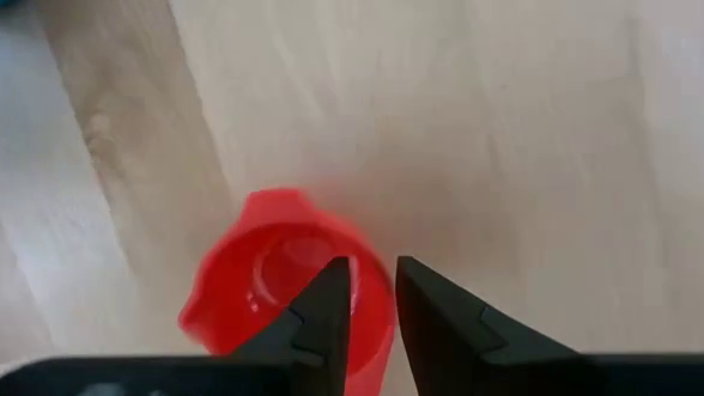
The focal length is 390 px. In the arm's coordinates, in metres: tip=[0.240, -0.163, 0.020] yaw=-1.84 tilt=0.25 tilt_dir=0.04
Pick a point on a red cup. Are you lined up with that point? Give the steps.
Red cup: pixel (267, 287)
Spot straight below the gripper: (370, 266)
Error right in the picture ≈ -0.031 m
Error up in the picture ≈ -0.004 m
Picture right, in the arm's axes = (cos(yaw), sin(yaw)) = (cos(-1.84), sin(-1.84)) = (-0.266, -0.964)
Picture up, in the arm's axes = (-sin(yaw), cos(yaw)) = (0.964, -0.266)
Move = error right × picture right + error up × picture up = -0.031 × (-0.266, -0.964) + (-0.004) × (0.964, -0.266) = (0.004, 0.031) m
New position = tip + move = (0.240, -0.163) + (0.004, 0.031) = (0.244, -0.132) m
Distance to move = √(0.004² + 0.031²) = 0.031 m
Lined up (within 0.02 m)? 0.031 ≥ 0.02, so no
